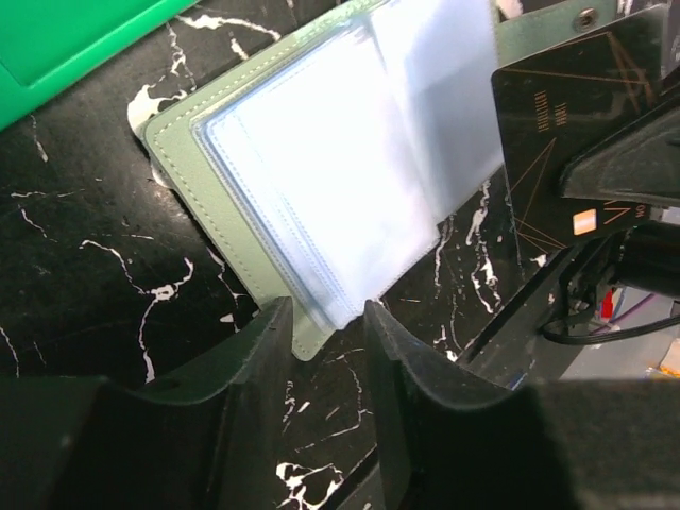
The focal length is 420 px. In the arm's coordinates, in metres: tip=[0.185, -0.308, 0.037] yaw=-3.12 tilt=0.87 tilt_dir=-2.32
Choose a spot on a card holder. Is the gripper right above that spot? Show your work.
Card holder: at (320, 149)
Spot straight below the gripper: (310, 300)
Offset right in the image ≈ 0.003 m
Offset up in the image ≈ 0.055 m
Image right, in the arm's axes = (cos(yaw), sin(yaw)) = (cos(-3.12), sin(-3.12)) = (-1.000, -0.022)
Image up, in the arm's axes = (-sin(yaw), cos(yaw)) = (0.022, -1.000)
Move = offset right × image right + offset up × image up = 0.003 × (-1.000, -0.022) + 0.055 × (0.022, -1.000) = (-0.002, -0.055) m
Goal = tip + move = (0.185, -0.308) + (-0.002, -0.055) = (0.183, -0.363) m
Distance to move = √((-0.002)² + (-0.055)²) = 0.055 m
Lined up (within 0.02 m)? 0.055 ≥ 0.02, so no
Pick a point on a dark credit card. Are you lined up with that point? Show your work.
Dark credit card: at (558, 139)
Spot straight below the gripper: (310, 300)
Offset right in the image ≈ 0.079 m
Offset up in the image ≈ 0.058 m
Image right, in the arm's axes = (cos(yaw), sin(yaw)) = (cos(-3.12), sin(-3.12)) = (-1.000, -0.022)
Image up, in the arm's axes = (-sin(yaw), cos(yaw)) = (0.022, -1.000)
Move = offset right × image right + offset up × image up = 0.079 × (-1.000, -0.022) + 0.058 × (0.022, -1.000) = (-0.078, -0.060) m
Goal = tip + move = (0.185, -0.308) + (-0.078, -0.060) = (0.107, -0.368) m
Distance to move = √((-0.078)² + (-0.060)²) = 0.098 m
Lined up (within 0.02 m)? 0.098 ≥ 0.02, so no
